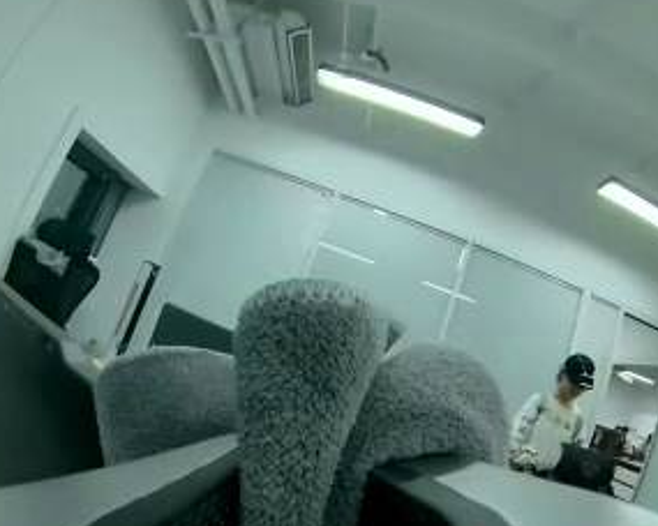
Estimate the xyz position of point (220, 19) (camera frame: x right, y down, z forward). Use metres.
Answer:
(-0.698, -1.619, 1.965)

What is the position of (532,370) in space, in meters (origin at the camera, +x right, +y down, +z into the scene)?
(1.699, 0.891, 2.654)

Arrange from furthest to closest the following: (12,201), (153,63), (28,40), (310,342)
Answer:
1. (153,63)
2. (12,201)
3. (28,40)
4. (310,342)

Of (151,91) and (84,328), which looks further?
(84,328)

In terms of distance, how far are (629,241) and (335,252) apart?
2.881 m

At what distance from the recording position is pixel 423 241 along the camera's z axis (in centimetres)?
284.1

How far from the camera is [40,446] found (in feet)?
0.445

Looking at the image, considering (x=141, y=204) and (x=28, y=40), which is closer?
(x=28, y=40)

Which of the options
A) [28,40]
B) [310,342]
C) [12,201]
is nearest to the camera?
[310,342]

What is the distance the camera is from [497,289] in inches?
109.12

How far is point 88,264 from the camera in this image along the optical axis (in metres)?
1.661

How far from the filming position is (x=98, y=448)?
13.6 cm

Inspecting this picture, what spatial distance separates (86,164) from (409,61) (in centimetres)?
281.2

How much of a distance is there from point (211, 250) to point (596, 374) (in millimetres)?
3547

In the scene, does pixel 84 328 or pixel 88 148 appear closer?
pixel 88 148

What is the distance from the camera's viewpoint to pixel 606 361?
8.737ft

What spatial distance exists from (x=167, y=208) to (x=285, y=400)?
10.361 feet

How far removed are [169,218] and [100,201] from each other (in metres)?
0.601

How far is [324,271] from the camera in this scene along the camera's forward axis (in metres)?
2.790

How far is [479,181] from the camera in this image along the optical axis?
294.0cm

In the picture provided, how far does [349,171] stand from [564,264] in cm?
207.5

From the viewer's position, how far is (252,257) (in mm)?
2806

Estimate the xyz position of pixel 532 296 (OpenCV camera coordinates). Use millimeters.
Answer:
(1726, 284, 2762)
